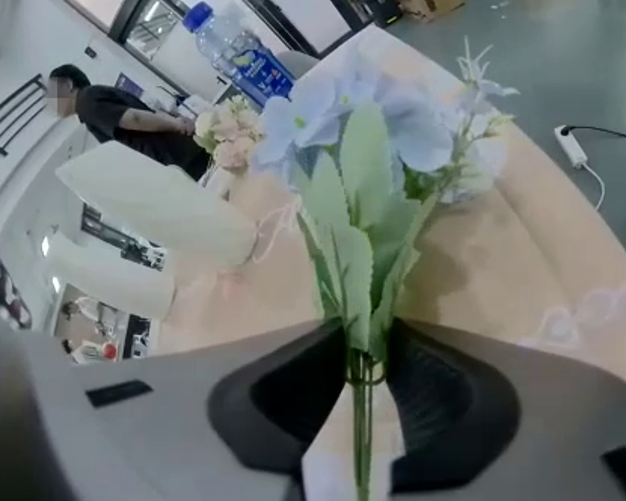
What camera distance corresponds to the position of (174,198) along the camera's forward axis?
20.1 centimetres

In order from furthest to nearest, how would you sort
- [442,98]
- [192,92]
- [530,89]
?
[192,92]
[530,89]
[442,98]

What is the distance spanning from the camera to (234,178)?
411 mm

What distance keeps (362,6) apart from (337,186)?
3536mm

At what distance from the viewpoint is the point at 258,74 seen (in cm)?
24.6

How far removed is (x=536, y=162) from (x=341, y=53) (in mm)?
408

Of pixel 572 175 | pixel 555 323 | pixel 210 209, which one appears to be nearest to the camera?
pixel 555 323

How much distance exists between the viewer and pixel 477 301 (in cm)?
10.0

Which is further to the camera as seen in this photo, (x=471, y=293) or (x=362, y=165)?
(x=471, y=293)

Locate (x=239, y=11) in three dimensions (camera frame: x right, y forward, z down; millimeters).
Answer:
(-1152, 1953, -2915)

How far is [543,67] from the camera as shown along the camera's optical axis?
571mm

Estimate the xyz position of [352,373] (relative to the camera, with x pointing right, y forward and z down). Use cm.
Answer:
(1.4, 8.9, 5.0)

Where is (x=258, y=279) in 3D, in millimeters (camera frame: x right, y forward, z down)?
(-56, 244, 31)

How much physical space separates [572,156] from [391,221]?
3.313ft

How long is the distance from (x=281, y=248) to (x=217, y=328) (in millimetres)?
134

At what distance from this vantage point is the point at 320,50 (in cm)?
243.9

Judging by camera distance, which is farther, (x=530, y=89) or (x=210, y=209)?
(x=530, y=89)

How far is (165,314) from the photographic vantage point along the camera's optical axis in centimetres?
42.7

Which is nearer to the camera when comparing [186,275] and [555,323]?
[555,323]

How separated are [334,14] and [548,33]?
2.593 meters

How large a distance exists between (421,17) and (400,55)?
8.571 feet

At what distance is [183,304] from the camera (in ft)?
1.259

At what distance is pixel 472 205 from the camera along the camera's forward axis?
113 mm
